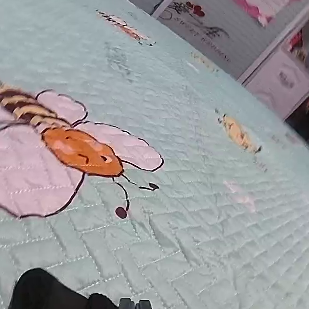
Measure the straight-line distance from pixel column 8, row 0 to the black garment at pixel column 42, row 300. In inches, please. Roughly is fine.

16 inches.

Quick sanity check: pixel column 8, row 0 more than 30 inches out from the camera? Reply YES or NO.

NO.

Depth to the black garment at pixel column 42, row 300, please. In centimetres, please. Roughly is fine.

12 centimetres.

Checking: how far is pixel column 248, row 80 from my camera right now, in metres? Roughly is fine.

2.36 metres.

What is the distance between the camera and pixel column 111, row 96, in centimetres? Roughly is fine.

38 centimetres.

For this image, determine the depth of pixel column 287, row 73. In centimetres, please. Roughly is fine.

233 centimetres.

